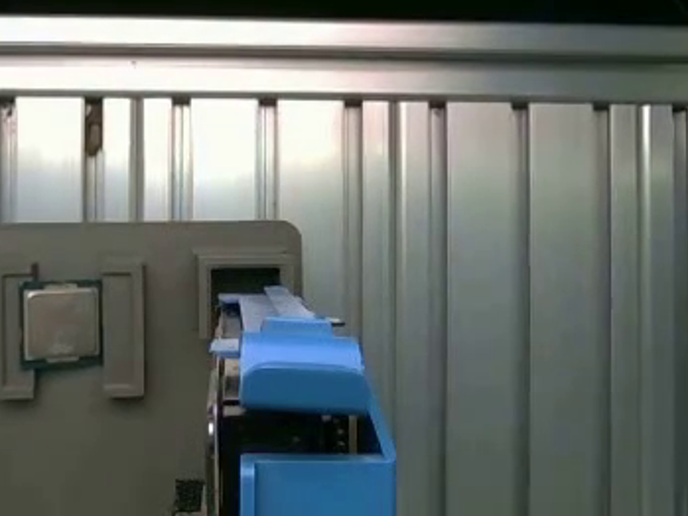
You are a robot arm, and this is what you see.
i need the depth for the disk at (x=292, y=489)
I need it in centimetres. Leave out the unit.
10.6

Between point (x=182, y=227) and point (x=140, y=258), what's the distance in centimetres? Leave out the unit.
2.3

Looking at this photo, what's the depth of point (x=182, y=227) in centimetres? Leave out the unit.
34.4

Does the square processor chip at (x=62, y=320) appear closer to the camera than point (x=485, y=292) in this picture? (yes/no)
yes

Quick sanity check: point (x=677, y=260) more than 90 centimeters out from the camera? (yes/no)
no

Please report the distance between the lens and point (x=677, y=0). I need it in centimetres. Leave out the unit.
117.8

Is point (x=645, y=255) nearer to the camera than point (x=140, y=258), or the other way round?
point (x=140, y=258)

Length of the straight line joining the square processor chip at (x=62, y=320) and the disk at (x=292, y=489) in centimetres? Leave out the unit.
24.8

